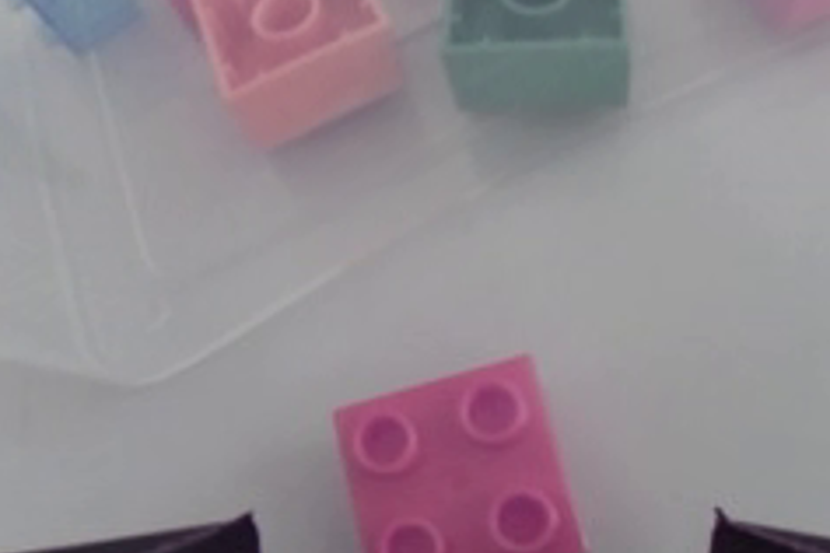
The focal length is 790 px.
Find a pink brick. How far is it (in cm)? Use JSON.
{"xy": [460, 477], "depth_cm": 11.2}
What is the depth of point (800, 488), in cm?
12.4
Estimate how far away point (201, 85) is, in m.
0.162
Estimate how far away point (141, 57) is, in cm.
16.8
